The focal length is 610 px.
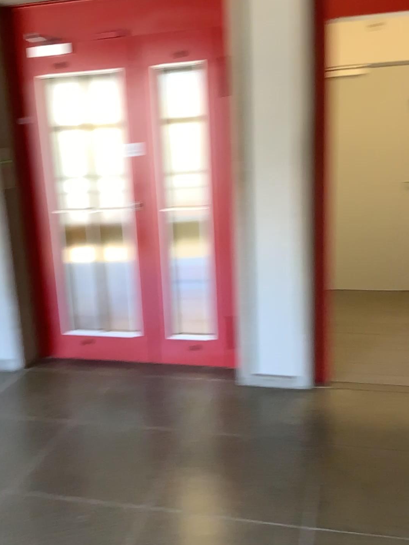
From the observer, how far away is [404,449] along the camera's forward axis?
2.98 metres

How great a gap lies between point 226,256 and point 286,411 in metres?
1.06

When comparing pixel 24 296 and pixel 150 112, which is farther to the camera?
pixel 24 296

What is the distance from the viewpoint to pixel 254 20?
3343mm

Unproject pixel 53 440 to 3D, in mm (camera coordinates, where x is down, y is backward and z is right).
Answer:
(880, -3169, -791)

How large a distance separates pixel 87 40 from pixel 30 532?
2877mm

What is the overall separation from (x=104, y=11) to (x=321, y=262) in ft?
6.65

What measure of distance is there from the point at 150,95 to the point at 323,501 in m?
2.54

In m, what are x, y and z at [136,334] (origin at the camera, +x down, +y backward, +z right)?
(0.43, -4.24, -0.47)

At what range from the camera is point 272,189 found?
3.54m

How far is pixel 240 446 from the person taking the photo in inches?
120

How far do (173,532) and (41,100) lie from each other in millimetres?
2844

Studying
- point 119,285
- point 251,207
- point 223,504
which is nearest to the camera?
point 223,504

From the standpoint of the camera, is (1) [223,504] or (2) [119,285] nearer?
(1) [223,504]

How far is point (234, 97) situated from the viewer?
3.56 metres

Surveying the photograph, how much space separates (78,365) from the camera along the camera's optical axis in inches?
169

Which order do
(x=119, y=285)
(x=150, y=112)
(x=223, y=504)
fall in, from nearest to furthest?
(x=223, y=504) < (x=150, y=112) < (x=119, y=285)

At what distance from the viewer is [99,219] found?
410cm

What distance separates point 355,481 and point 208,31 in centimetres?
259

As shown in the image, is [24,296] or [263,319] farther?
[24,296]

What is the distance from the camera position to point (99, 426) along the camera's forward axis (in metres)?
3.33

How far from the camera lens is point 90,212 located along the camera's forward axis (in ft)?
13.5

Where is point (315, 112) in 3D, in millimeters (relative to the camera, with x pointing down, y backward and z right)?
(-867, -3362, 599)
